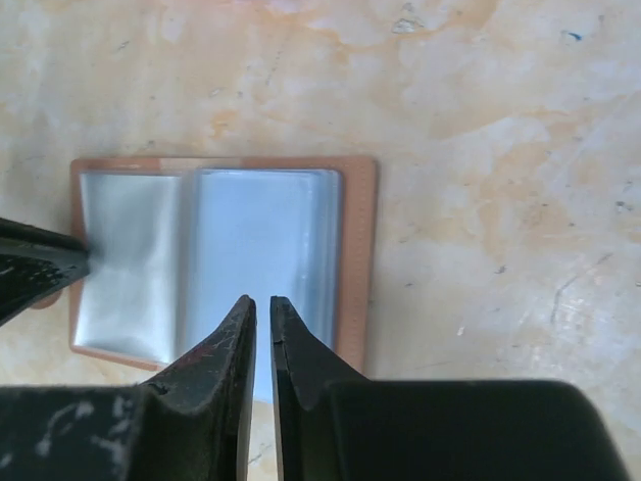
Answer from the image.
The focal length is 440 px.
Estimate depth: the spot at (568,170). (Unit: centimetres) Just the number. 16.3
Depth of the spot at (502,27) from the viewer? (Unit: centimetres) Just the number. 16.7
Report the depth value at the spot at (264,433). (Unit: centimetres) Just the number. 19.9
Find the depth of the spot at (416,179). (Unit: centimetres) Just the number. 17.7
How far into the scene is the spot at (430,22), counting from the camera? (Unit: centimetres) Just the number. 17.4
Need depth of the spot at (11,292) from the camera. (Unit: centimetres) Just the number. 18.5
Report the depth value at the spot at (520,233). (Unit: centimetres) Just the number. 16.8
